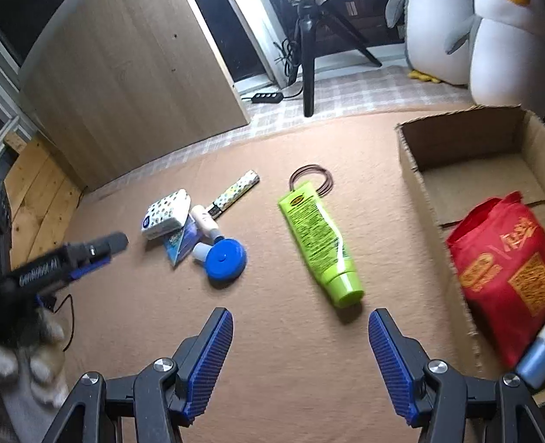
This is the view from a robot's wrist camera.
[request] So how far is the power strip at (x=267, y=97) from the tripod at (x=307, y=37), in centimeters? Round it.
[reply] 16 cm.
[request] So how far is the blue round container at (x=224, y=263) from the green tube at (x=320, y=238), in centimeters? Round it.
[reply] 11 cm.
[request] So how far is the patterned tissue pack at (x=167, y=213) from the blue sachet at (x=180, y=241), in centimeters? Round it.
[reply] 4 cm.
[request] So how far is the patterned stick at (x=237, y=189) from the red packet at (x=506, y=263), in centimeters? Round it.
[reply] 31 cm.
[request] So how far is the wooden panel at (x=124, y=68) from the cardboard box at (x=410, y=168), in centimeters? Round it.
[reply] 51 cm.
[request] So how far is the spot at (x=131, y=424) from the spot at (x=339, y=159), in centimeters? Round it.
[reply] 44 cm.
